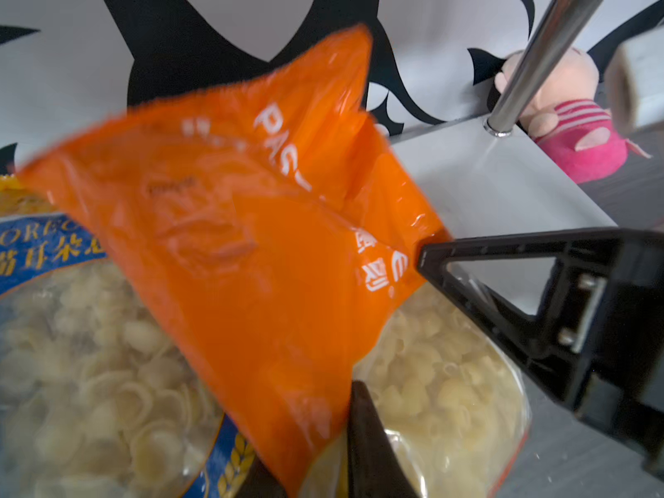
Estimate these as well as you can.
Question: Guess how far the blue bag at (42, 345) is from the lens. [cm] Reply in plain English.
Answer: Seen from the camera, the blue bag at (42, 345) lies at a depth of 14.3 cm.

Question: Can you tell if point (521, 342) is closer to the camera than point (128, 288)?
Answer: Yes

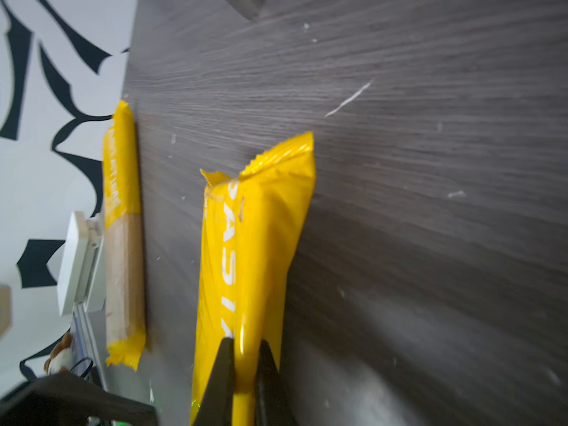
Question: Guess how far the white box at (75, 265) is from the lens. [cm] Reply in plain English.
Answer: Seen from the camera, the white box at (75, 265) lies at a depth of 29.3 cm.

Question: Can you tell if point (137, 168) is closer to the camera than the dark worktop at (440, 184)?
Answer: No

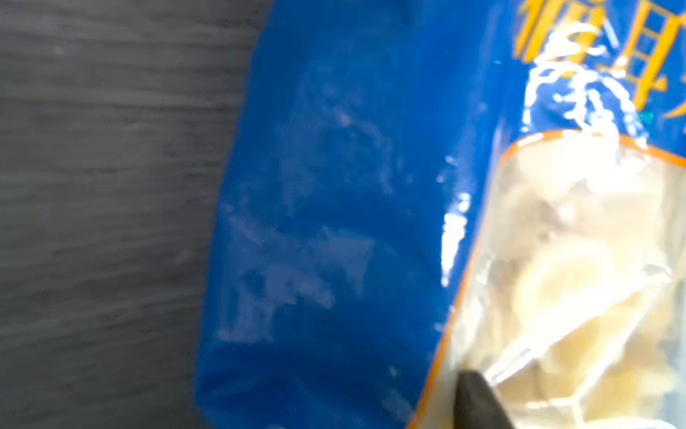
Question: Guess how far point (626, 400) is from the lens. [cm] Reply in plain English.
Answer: Seen from the camera, point (626, 400) lies at a depth of 11.5 cm.

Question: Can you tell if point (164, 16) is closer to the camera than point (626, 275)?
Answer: Yes

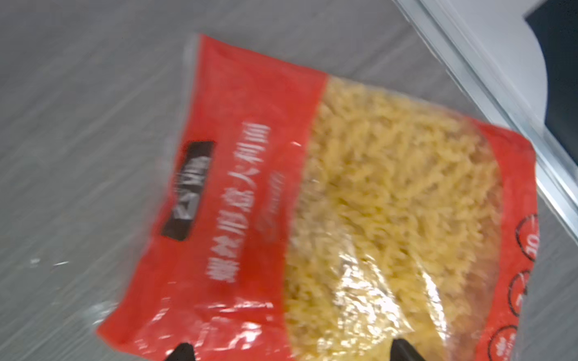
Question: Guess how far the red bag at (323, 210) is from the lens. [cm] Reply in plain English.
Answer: Seen from the camera, the red bag at (323, 210) lies at a depth of 13.5 cm.

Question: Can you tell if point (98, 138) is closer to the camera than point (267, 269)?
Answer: No

